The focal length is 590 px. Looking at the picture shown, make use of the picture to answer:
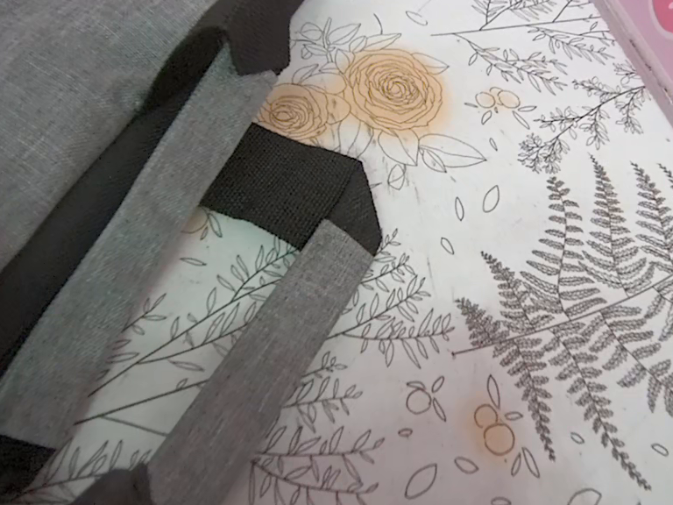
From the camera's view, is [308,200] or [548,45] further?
[548,45]

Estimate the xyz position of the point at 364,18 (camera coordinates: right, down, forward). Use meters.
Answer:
(0.013, -0.093, 0.244)

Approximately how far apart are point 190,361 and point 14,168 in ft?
0.202

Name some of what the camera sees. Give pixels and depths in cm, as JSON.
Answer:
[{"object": "strap", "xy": [255, 357], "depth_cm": 16.2}]

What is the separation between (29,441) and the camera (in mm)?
152

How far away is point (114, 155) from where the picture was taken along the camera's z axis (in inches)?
6.49

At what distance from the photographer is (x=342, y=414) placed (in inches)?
6.55

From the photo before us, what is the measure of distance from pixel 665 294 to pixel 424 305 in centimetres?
8.7

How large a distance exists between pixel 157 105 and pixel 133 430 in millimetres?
79

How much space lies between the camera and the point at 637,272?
196 millimetres

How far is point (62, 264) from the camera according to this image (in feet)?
0.511

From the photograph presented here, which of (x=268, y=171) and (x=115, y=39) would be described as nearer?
(x=115, y=39)

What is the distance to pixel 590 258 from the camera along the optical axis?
197 mm

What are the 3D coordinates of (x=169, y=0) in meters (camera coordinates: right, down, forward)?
(-0.049, -0.071, 0.181)

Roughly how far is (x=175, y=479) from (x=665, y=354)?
0.147 m

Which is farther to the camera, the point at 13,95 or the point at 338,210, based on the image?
the point at 338,210

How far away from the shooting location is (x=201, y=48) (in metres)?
0.169

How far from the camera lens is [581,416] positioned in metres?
0.171
